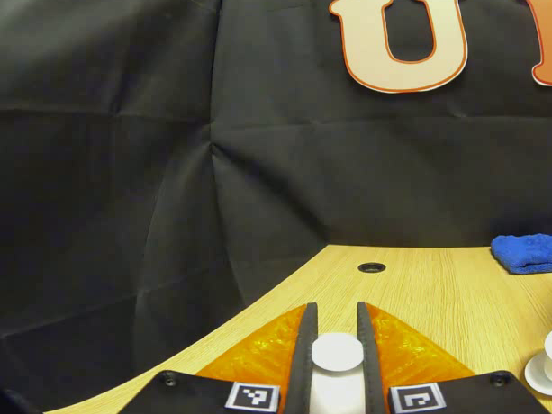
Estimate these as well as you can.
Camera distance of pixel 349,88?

580 mm

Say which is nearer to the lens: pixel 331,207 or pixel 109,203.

pixel 109,203

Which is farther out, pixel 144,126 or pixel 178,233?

pixel 178,233

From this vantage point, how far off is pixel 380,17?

486 mm

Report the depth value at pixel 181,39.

538 mm

